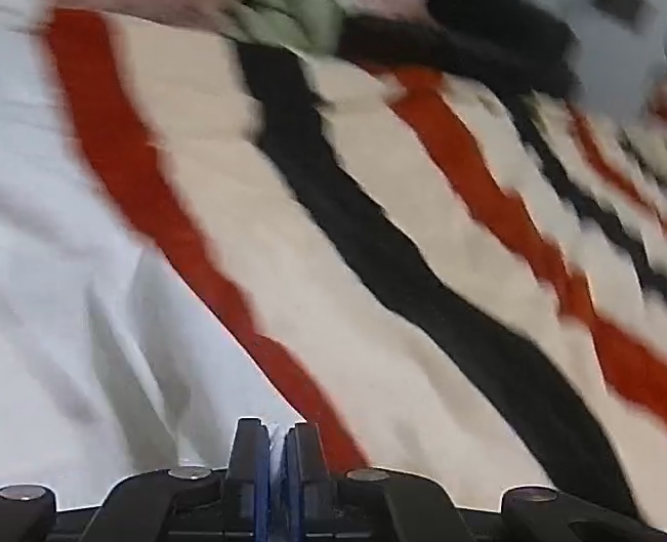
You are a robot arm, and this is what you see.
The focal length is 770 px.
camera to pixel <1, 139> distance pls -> 417 millimeters
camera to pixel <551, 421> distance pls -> 426 millimeters
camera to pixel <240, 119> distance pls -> 629 millimeters
